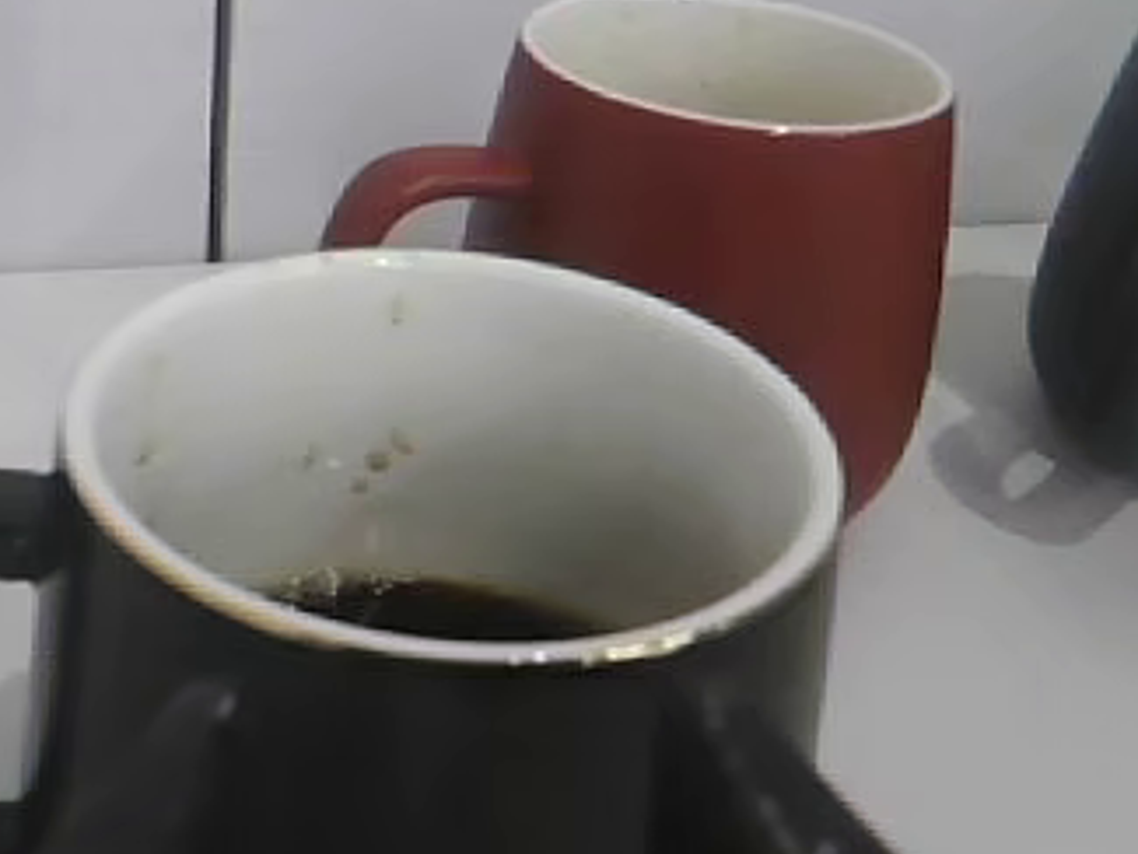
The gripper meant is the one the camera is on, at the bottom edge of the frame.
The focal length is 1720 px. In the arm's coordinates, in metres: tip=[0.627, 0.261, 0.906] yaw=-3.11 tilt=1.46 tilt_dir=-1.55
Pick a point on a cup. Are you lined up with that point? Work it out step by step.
Cup: at (456, 771)
Where the gripper would land if lowered straight down: below the picture
Offset right in the picture ≈ 0.001 m
Offset up in the picture ≈ 0.021 m
Picture right, in the arm's axes = (cos(yaw), sin(yaw)) = (cos(-3.11), sin(-3.11)) = (-1.000, -0.032)
Picture up, in the arm's axes = (-sin(yaw), cos(yaw)) = (0.032, -1.000)
Move = offset right × picture right + offset up × picture up = 0.001 × (-1.000, -0.032) + 0.021 × (0.032, -1.000) = (0.000, -0.021) m
Goal = tip + move = (0.627, 0.261) + (0.000, -0.021) = (0.627, 0.240) m
Length of the move = √(0.000² + (-0.021)²) = 0.021 m
Lined up (within 0.02 m)? 0.021 ≥ 0.02, so no
